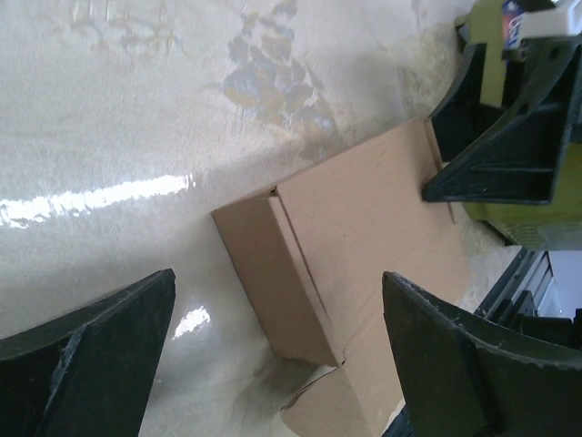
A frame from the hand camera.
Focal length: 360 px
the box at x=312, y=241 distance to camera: 170 mm
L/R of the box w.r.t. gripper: right
